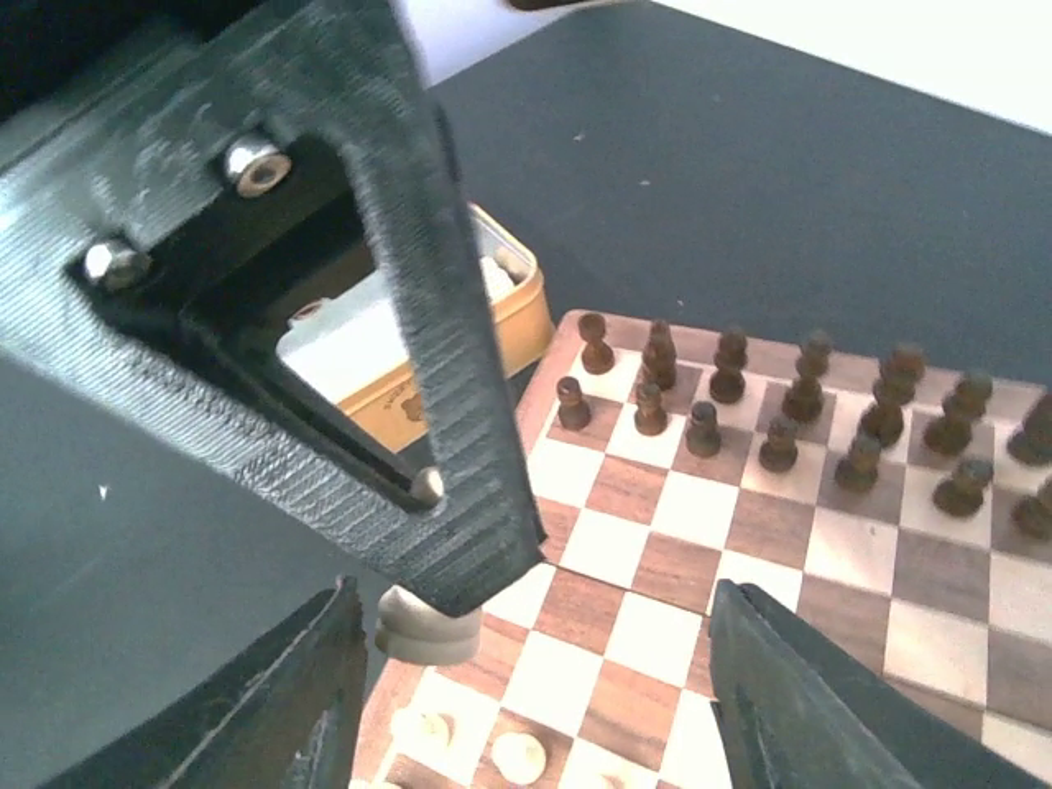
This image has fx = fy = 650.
Depth to the pawn at <959, 493>, please. Give it in centimeters.
24.2
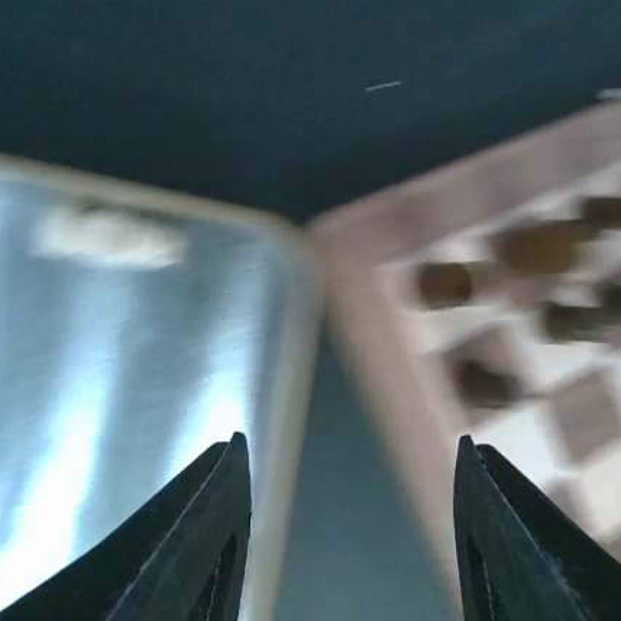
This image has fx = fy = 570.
Depth to the silver metal tray at <57, 385>, please. Give it in centimeters.
18.4
